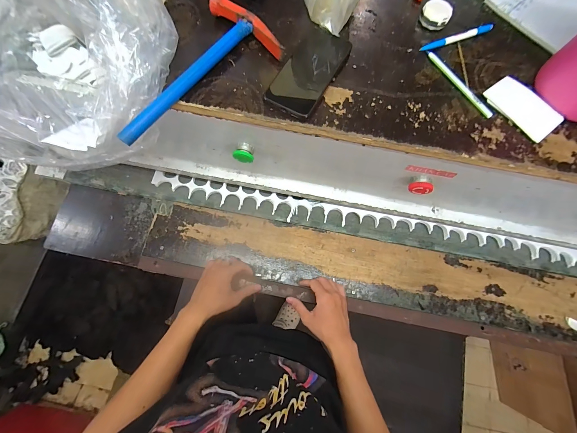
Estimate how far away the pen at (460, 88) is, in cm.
39.1
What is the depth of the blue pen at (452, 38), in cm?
41.7
